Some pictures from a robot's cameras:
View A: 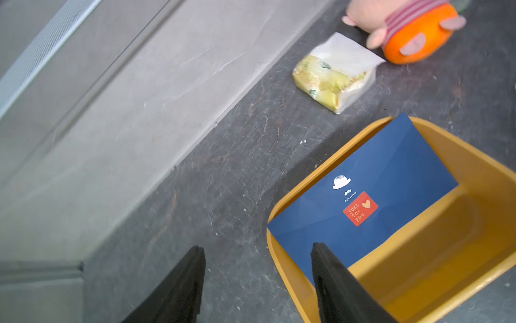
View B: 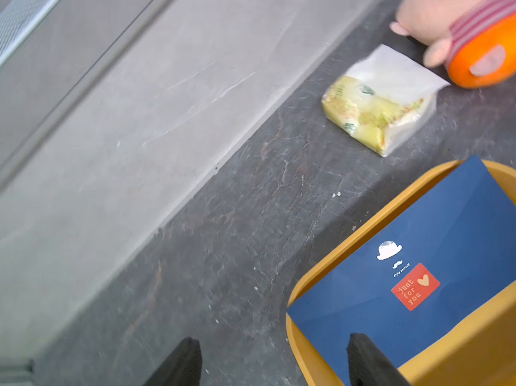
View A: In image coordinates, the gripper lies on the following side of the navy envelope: left.
